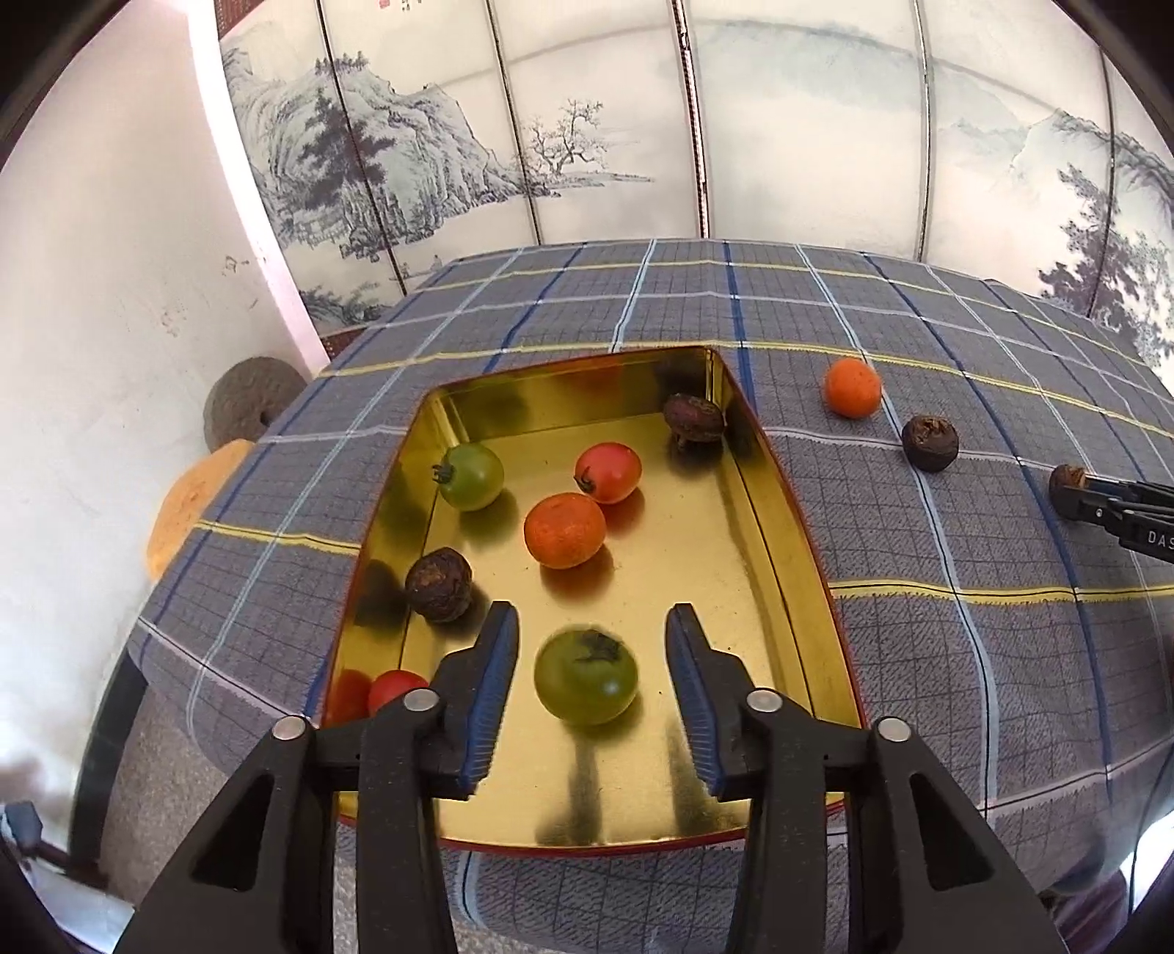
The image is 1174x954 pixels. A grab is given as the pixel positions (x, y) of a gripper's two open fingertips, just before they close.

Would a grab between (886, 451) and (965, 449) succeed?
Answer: Yes

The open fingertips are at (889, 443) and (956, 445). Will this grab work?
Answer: Yes

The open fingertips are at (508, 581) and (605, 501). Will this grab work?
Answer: Yes

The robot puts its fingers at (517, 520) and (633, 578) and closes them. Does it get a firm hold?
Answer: Yes

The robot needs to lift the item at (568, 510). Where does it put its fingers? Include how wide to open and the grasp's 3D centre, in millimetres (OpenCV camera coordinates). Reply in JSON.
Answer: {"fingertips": [[511, 566], [629, 530]], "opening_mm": 59, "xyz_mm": [-9, 25, 213]}

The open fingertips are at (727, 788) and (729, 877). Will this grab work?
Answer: Yes

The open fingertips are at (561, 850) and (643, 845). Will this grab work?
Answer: No

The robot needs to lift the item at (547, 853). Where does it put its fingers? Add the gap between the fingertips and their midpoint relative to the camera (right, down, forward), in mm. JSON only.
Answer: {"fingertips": [[599, 812], [604, 884]], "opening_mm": 26, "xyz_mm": [4, 113, 112]}

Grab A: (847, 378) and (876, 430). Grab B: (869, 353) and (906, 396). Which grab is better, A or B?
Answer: A

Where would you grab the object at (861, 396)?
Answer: [[807, 388], [892, 416]]

